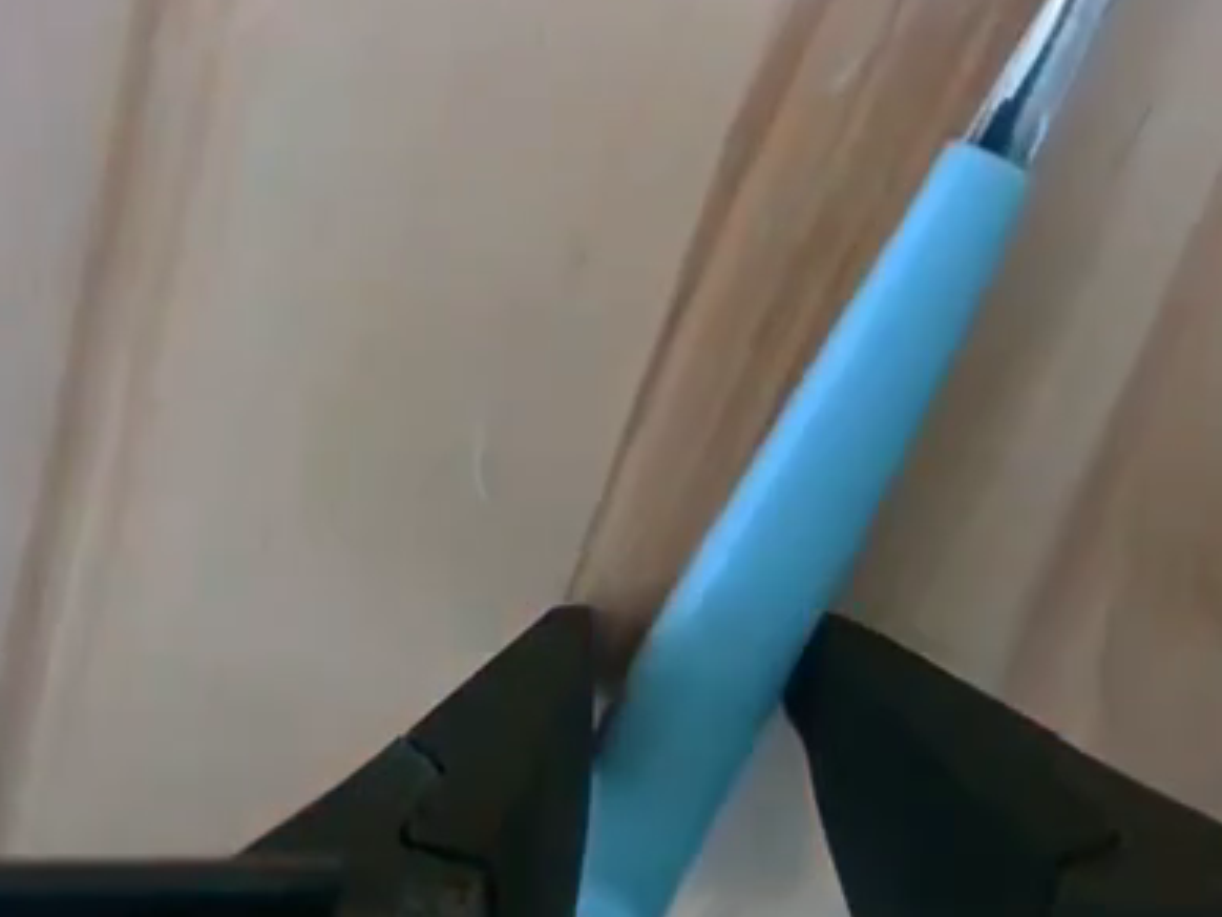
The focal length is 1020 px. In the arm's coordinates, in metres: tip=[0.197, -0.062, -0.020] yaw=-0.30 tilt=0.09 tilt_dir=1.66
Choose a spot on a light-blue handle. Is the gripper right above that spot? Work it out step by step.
Light-blue handle: pixel (807, 496)
Spot straight below the gripper: (704, 650)
Error right in the picture ~ 0.008 m
Error up in the picture ~ 0.020 m
Picture right, in the arm's axes = (cos(yaw), sin(yaw)) = (cos(-0.30), sin(-0.30)) = (0.955, -0.296)
Picture up, in the arm's axes = (-sin(yaw), cos(yaw)) = (0.296, 0.955)
Move = error right * picture right + error up * picture up = 0.008 * (0.955, -0.296) + 0.020 * (0.296, 0.955) = (0.014, 0.017) m
New position = tip + move = (0.197, -0.062) + (0.014, 0.017) = (0.211, -0.045) m
Distance to move = sqrt(0.014**2 + 0.017**2) = 0.022 m
Lined up (within 0.02 m)? 0.022 >= 0.02, so no
